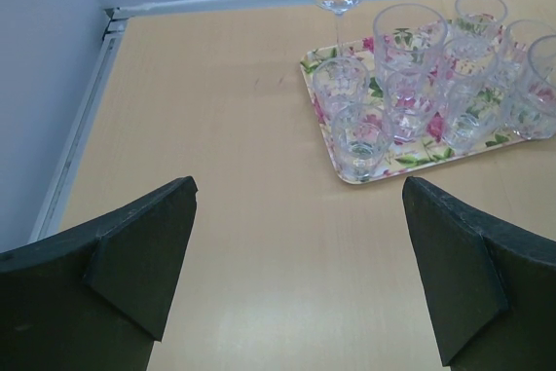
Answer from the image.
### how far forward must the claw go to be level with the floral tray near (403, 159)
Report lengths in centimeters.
18.4 cm

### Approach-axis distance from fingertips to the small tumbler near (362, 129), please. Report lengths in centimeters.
22.4 cm

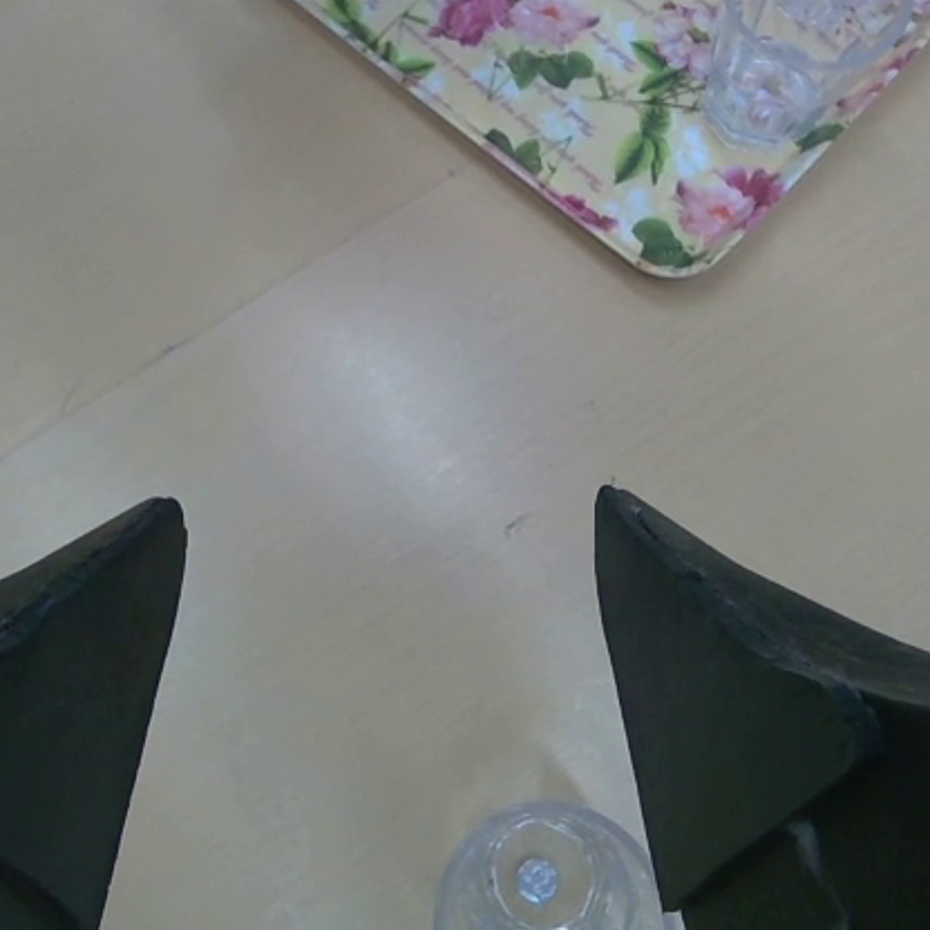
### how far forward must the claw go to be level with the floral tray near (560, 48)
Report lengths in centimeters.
28.4 cm

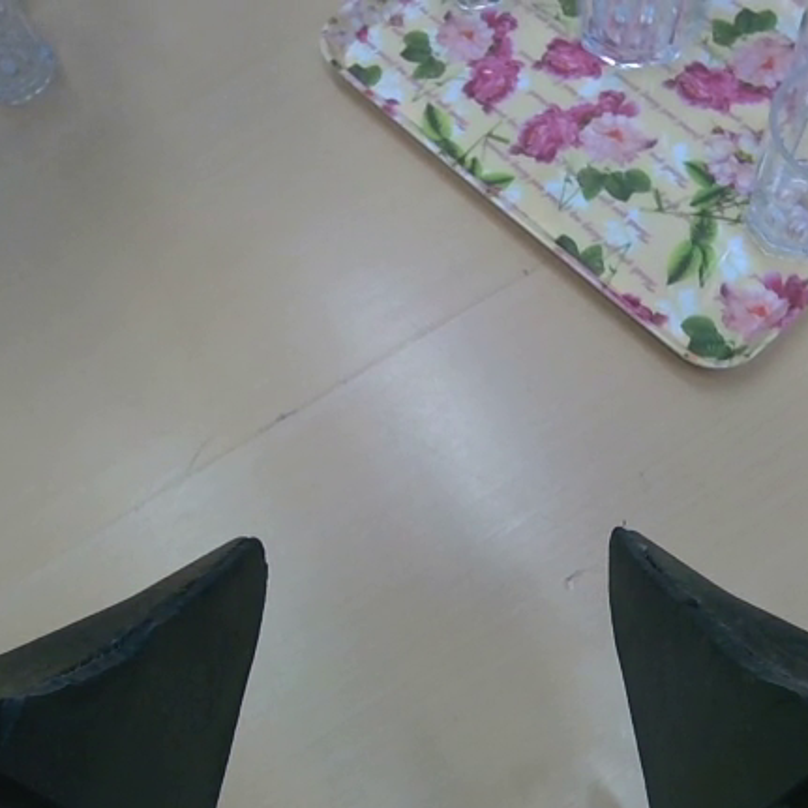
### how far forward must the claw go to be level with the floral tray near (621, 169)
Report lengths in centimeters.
27.0 cm

